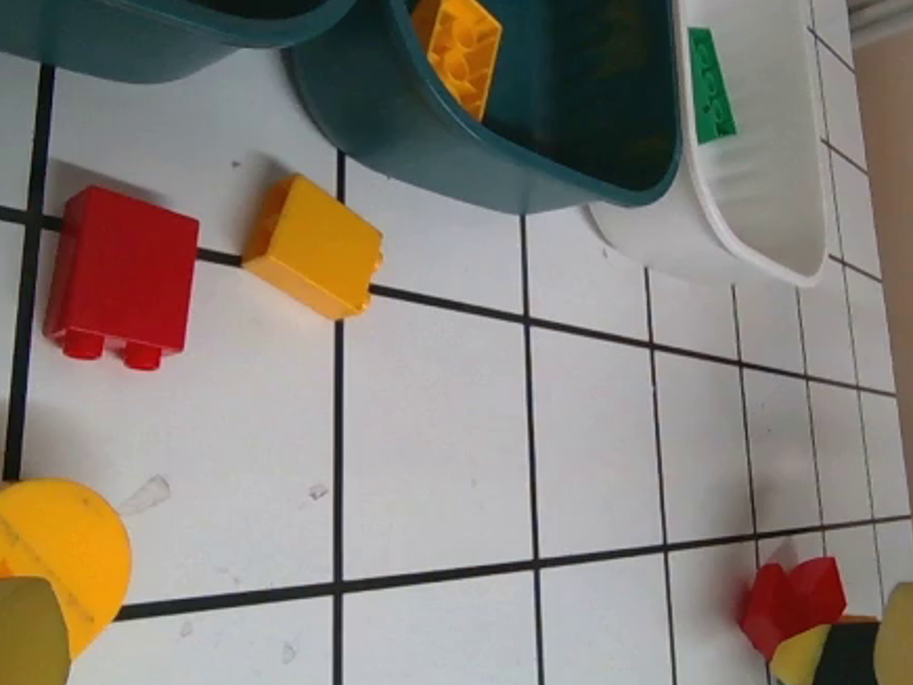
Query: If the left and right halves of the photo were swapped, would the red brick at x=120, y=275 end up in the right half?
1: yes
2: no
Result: 1
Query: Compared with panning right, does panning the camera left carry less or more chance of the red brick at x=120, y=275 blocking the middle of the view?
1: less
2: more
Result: 2
